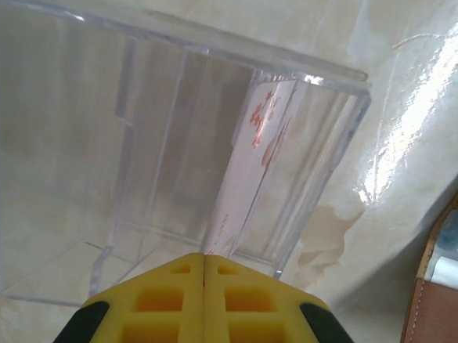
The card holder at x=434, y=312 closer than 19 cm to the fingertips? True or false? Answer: true
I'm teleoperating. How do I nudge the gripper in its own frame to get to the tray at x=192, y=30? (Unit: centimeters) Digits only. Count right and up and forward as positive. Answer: (-0.5, +6.3, +6.7)
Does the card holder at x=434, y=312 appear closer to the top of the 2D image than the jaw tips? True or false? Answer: false
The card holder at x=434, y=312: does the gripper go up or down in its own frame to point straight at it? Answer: down
